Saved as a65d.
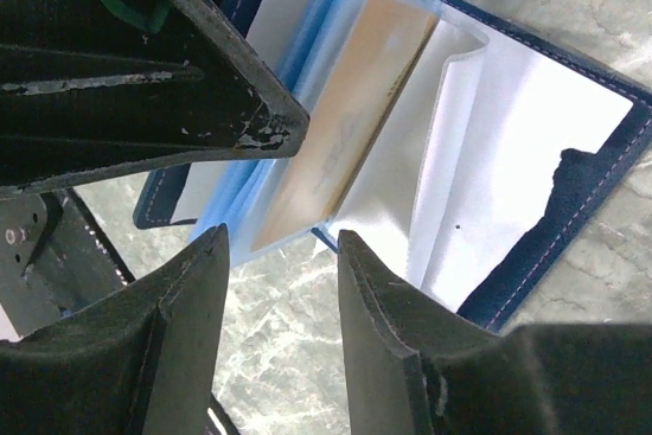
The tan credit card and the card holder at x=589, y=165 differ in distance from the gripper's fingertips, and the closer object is the tan credit card.
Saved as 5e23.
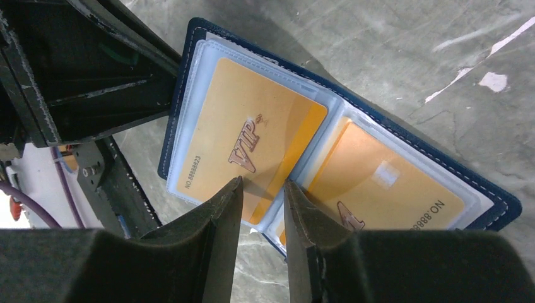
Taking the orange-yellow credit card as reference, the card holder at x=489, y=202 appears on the right side in the photo.
